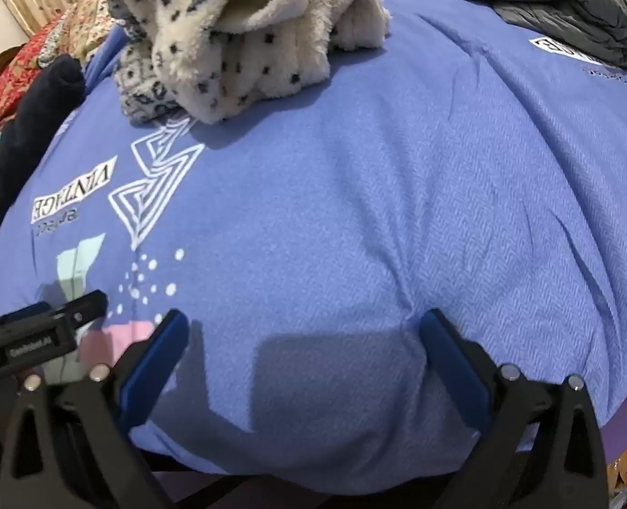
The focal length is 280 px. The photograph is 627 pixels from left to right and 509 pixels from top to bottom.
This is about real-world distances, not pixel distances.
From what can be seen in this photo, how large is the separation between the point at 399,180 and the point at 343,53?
140 millimetres

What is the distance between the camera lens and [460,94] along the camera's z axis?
0.486 ft

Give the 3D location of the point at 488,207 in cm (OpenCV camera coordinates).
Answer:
(9.3, -2.3, 12.3)

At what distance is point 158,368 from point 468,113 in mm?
216

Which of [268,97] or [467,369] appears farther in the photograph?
[268,97]

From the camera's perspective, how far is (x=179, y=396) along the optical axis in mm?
116

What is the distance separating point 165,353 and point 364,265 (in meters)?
0.092

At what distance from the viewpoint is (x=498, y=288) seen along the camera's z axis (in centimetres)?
10.8

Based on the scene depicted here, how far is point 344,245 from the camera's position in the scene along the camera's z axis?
0.132 metres

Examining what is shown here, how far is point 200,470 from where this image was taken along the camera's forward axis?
102 millimetres

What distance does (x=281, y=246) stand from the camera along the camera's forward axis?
13.8 cm

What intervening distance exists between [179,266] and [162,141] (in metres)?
0.130

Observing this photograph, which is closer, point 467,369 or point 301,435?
point 467,369

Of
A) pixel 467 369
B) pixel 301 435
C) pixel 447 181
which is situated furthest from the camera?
pixel 447 181

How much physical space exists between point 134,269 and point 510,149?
0.254m

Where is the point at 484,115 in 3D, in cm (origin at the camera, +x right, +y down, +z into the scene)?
(11.7, -9.1, 14.4)

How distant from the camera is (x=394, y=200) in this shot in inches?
5.30

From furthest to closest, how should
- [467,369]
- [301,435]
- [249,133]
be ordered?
[249,133] → [301,435] → [467,369]

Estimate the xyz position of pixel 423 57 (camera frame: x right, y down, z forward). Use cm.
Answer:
(8.9, -15.3, 16.5)

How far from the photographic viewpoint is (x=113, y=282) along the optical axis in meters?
0.155

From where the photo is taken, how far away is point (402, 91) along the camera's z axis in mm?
156

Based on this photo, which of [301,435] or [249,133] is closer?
[301,435]

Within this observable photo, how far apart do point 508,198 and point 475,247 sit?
4.2 centimetres
